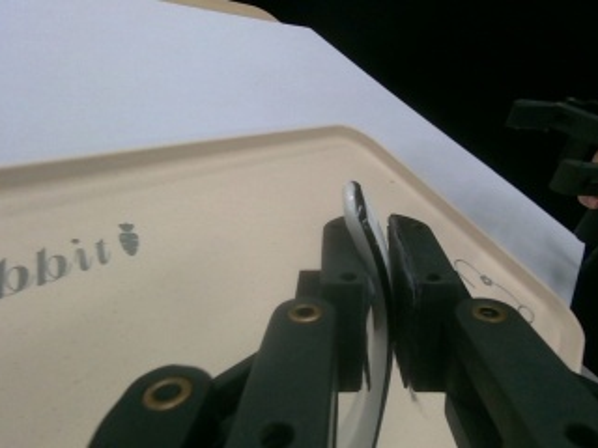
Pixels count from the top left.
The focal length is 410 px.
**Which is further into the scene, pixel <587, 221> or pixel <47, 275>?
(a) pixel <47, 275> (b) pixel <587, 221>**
(b) pixel <587, 221>

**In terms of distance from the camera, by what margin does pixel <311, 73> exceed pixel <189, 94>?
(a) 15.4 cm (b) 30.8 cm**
(a) 15.4 cm

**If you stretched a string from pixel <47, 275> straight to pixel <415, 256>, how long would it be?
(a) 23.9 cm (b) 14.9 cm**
(b) 14.9 cm

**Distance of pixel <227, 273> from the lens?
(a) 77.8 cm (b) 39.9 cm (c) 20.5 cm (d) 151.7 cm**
(c) 20.5 cm

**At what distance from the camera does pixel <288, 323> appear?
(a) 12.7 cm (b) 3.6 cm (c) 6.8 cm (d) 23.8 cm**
(c) 6.8 cm

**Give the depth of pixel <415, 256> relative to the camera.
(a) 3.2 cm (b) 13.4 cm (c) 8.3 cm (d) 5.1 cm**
(c) 8.3 cm

